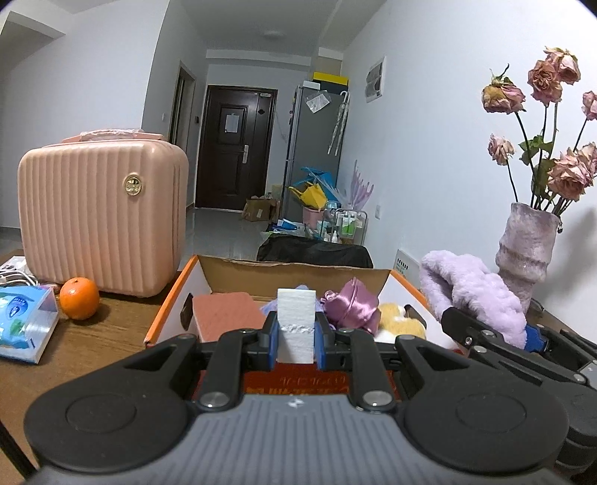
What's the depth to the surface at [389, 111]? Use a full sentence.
The surface at [389, 111] appears at a camera distance of 1.65 m.
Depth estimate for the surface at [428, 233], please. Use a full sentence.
Seen from the camera, the surface at [428, 233] lies at a depth of 1.20 m.
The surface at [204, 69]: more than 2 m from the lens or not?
Yes.
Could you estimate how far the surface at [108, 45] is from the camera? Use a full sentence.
The surface at [108, 45] appears at a camera distance of 1.69 m.
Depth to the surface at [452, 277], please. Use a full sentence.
The range from the camera to the surface at [452, 277] is 0.17 m.
